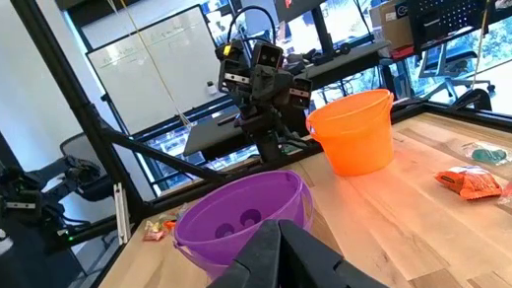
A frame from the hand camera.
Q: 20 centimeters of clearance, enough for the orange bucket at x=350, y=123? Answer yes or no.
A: yes
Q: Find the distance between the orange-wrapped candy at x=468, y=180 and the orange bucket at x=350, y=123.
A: approximately 18.9 centimeters
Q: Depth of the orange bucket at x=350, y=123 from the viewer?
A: approximately 51.4 centimeters
